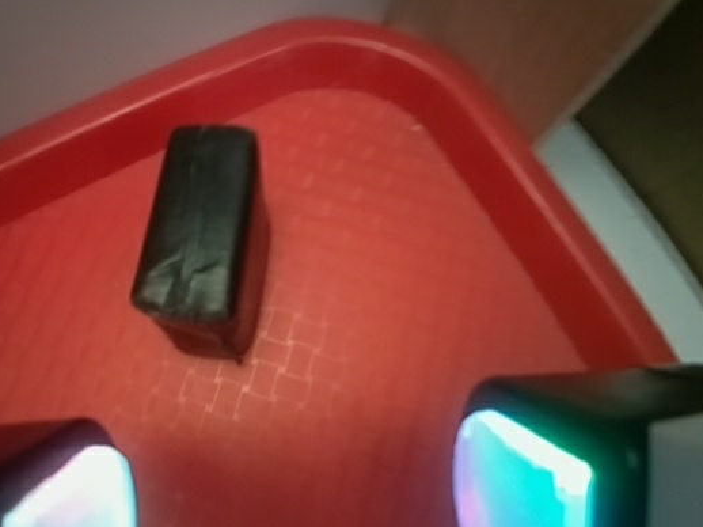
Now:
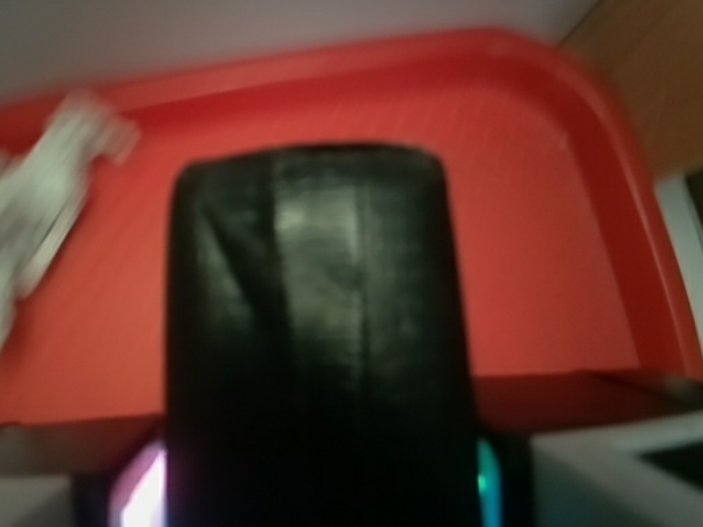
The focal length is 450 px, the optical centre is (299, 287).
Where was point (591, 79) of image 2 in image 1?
[425, 46]
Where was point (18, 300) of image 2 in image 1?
out of view
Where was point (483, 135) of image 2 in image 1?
[321, 143]
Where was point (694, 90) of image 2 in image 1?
[537, 13]
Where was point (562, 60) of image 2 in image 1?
[386, 34]
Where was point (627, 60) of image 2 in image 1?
[456, 9]
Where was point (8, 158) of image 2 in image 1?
out of view
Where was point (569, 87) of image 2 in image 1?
[402, 62]
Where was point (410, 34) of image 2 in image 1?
[199, 53]
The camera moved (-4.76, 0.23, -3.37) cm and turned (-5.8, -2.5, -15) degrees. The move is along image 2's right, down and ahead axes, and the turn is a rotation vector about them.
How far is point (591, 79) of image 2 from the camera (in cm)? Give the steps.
Match in image 1: (425, 46)
Lens distortion: too large to triangulate
Depth by eye ≈ 17.4 cm
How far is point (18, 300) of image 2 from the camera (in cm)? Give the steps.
Match in image 1: out of view, so can't triangulate
Depth by eye ≈ 16.1 cm
